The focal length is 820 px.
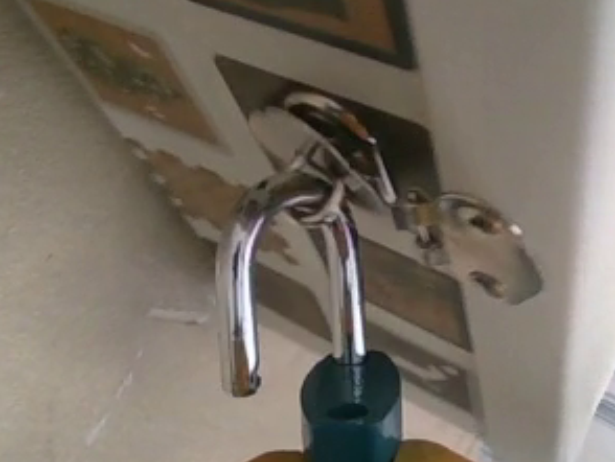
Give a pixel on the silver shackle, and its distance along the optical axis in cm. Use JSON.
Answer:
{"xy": [239, 304], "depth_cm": 8.5}

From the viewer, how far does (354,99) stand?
81 millimetres

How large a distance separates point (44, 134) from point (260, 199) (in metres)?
0.069

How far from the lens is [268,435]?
0.926 feet

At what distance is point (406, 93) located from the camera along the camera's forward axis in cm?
7.5

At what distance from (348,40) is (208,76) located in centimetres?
3.0

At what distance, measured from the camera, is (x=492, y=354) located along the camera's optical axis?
0.119m

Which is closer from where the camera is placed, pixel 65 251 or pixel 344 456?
pixel 344 456

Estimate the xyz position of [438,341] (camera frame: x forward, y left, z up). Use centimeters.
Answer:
(12.9, -2.1, -1.7)

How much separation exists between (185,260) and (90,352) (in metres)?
0.030

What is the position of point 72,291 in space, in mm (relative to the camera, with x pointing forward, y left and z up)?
(165, 47, -12)

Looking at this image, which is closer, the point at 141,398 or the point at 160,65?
the point at 160,65

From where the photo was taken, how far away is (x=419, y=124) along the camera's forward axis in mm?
78

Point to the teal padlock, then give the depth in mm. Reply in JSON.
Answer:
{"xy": [350, 419], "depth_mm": 83}

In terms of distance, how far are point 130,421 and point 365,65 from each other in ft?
0.496

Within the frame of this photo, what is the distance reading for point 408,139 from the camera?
0.081 m

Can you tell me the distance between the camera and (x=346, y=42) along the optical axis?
7.4cm

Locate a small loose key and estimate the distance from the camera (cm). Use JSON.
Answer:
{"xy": [486, 245], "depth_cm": 9.1}

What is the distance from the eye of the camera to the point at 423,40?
0.067 metres

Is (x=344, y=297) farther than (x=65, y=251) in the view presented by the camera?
No
